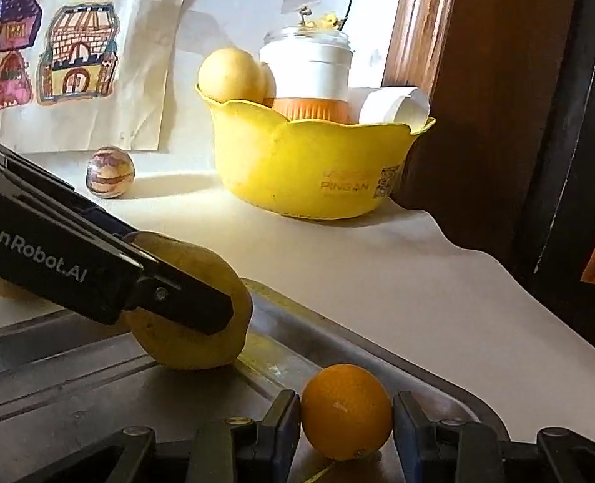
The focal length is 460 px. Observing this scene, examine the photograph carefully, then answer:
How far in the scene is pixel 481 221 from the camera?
550mm

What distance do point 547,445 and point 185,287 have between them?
0.386 ft

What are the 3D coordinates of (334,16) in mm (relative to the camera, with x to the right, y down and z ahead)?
(33, -239, 453)

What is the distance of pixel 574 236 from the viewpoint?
57.7cm

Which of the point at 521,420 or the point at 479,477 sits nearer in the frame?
the point at 479,477

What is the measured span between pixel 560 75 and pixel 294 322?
503mm

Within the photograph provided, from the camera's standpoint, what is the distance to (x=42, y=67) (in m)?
0.389

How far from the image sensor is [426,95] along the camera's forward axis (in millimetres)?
444

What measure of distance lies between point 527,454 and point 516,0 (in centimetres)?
51.2

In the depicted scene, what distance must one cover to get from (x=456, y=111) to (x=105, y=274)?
0.436m

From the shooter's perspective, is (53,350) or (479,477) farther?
(53,350)

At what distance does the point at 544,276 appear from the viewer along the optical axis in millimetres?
600

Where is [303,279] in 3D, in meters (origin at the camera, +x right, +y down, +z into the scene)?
(0.004, 0.025, 0.309)

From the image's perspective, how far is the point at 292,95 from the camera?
1.245ft

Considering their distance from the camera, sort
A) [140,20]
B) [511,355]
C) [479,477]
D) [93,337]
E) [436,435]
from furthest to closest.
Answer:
[140,20] > [511,355] > [93,337] > [436,435] > [479,477]

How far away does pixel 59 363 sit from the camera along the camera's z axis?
0.647 feet

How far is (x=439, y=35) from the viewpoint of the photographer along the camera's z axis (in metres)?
0.421

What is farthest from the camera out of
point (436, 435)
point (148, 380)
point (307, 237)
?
point (307, 237)

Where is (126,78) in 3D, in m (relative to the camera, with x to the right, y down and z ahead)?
(-0.176, -0.168, 0.436)

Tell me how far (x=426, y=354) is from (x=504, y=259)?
1.365ft

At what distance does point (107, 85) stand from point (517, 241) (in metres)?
0.545

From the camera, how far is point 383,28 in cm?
47.4

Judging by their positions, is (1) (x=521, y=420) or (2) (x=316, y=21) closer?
(1) (x=521, y=420)
